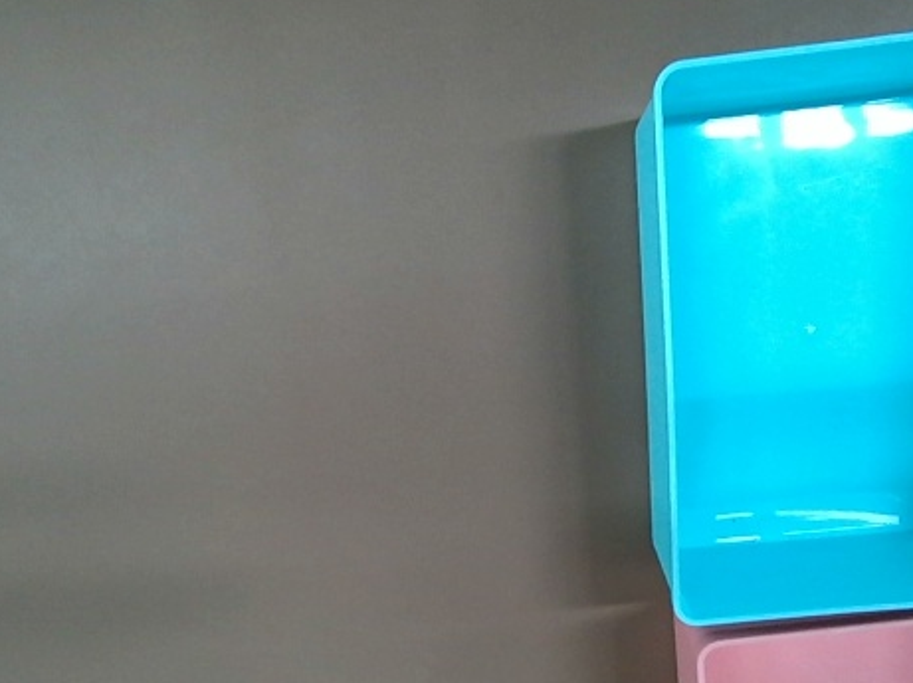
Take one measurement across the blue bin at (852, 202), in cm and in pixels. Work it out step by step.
Physical size ≈ 31.1 cm
Edges: (849, 43), (872, 610)
Apparent size = sqrt((872 - 849)^2 + (610 - 43)^2) = 567 px
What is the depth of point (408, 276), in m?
0.52
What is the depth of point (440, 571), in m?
0.56
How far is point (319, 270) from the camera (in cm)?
52.0
